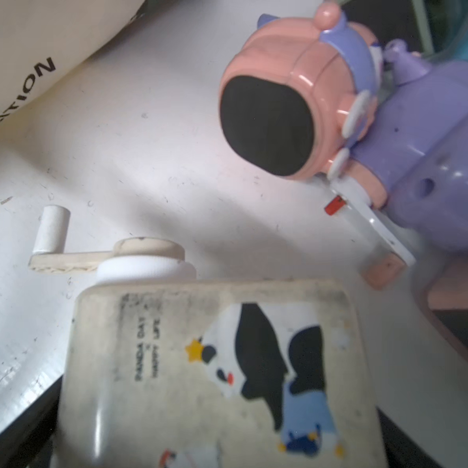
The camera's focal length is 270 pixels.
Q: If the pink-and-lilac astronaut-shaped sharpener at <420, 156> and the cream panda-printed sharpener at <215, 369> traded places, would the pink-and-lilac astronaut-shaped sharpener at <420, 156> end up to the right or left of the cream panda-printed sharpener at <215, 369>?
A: Left.
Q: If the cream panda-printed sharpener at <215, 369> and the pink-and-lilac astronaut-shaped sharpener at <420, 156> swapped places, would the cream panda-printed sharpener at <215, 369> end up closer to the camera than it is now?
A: No.
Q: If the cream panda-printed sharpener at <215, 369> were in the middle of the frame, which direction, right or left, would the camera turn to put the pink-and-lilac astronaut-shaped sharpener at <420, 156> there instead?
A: Right.
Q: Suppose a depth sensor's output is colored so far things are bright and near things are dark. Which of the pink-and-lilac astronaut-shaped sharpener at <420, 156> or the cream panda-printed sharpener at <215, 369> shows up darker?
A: The cream panda-printed sharpener.
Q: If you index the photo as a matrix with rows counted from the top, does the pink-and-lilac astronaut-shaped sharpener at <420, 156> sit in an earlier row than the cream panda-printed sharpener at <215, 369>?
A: Yes.
